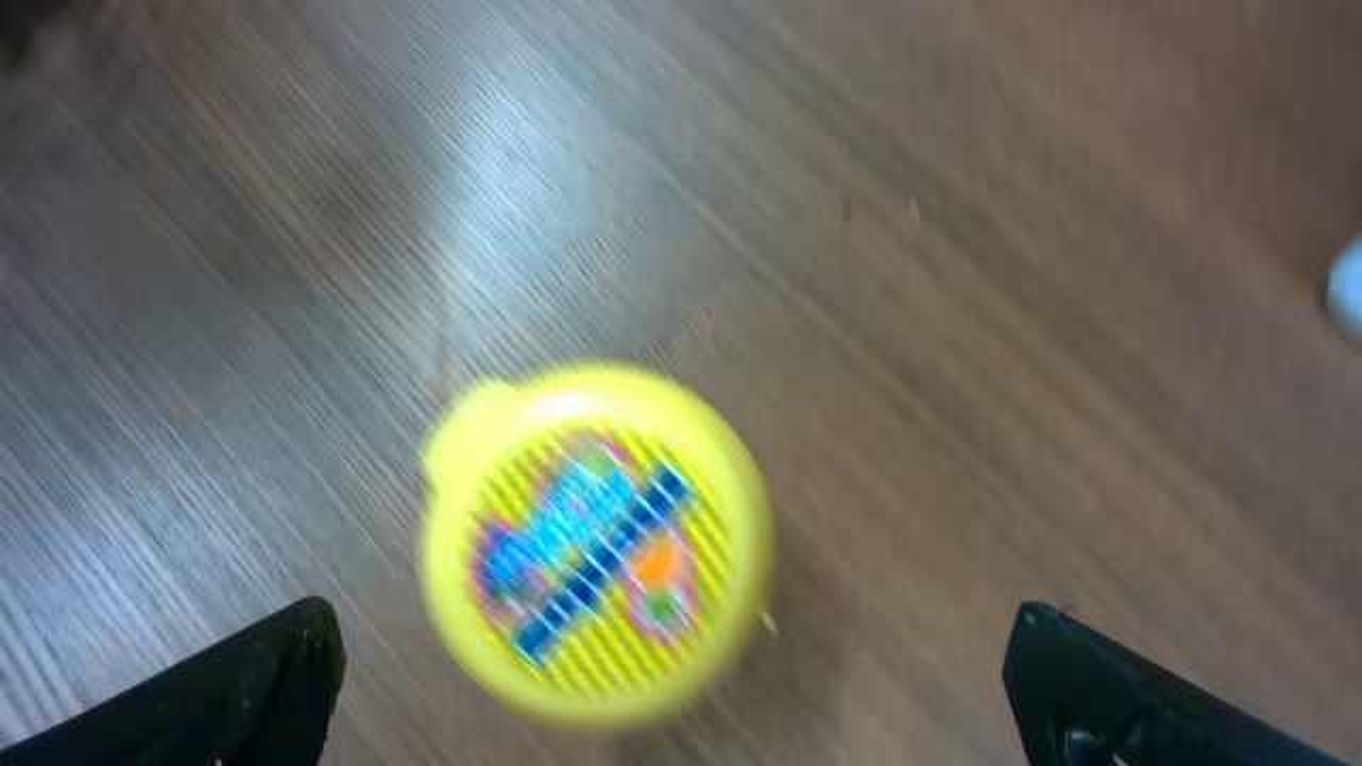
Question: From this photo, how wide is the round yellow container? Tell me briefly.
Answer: Maybe 5.2 centimeters.

